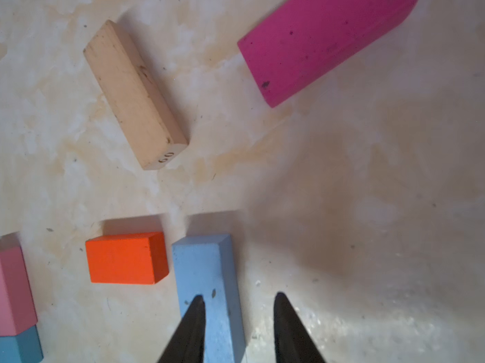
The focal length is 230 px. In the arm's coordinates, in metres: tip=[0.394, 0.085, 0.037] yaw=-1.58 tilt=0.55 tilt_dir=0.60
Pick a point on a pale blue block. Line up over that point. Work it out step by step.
Pale blue block: pixel (204, 265)
Spot straight below the gripper: (253, 284)
Gap right in the image ≈ -0.020 m
Gap up in the image ≈ 0.011 m
Image right, in the arm's axes = (cos(yaw), sin(yaw)) = (cos(-1.58), sin(-1.58)) = (-0.009, -1.000)
Image up, in the arm's axes = (-sin(yaw), cos(yaw)) = (1.000, -0.009)
Move = gap right * image right + gap up * image up = -0.020 * (-0.009, -1.000) + 0.011 * (1.000, -0.009) = (0.011, 0.020) m
Goal = tip + move = (0.394, 0.085) + (0.011, 0.020) = (0.405, 0.105) m
Length of the move = sqrt(0.011^2 + 0.020^2) = 0.023 m
Lined up to begin with (within 0.02 m)? 0.023 >= 0.02, so no
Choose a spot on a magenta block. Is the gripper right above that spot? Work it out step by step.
Magenta block: pixel (9, 297)
Spot straight below the gripper: (253, 284)
Gap right in the image ≈ -0.186 m
Gap up in the image ≈ -0.034 m
Image right, in the arm's axes = (cos(yaw), sin(yaw)) = (cos(-1.58), sin(-1.58)) = (-0.009, -1.000)
Image up, in the arm's axes = (-sin(yaw), cos(yaw)) = (1.000, -0.009)
Move = gap right * image right + gap up * image up = -0.186 * (-0.009, -1.000) + (-0.034) * (1.000, -0.009) = (-0.032, 0.186) m
Goal = tip + move = (0.394, 0.085) + (-0.032, 0.186) = (0.362, 0.271) m
Length of the move = sqrt((-0.032)^2 + 0.186^2) = 0.189 m
Lined up (within 0.02 m)? 0.189 >= 0.02, so no
